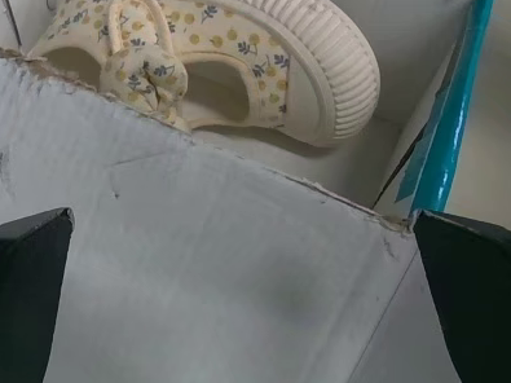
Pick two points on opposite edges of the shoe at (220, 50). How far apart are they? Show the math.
Physical size ≈ 15.8 cm
Edges: (48, 29), (378, 70)
Apparent size = sqrt((378 - 48)^2 + (70 - 29)^2) = 333 px
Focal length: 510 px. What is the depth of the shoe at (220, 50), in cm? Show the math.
Distance from the camera = focal length * physical size / apparent size = 510 * 15.8 / 333 = 24.2 cm
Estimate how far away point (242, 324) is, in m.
0.15
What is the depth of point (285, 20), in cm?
20.9
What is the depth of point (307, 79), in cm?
21.5
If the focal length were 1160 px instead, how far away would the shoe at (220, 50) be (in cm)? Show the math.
Distance from the camera = focal length * physical size / apparent size = 1160 * 15.8 / 333 = 55.0 cm
